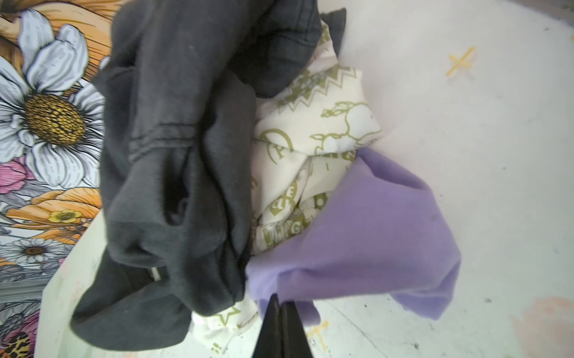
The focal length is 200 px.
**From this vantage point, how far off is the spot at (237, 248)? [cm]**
The spot at (237, 248) sits about 14.2 cm away.

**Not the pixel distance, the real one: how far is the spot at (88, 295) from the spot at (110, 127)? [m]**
About 0.155 m, straight-line.

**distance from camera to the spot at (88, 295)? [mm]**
Estimated at 189 mm.

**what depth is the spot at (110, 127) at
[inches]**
Maybe 5.6 in.

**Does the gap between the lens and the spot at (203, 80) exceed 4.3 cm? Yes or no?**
Yes.

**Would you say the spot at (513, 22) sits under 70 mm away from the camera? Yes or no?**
No.

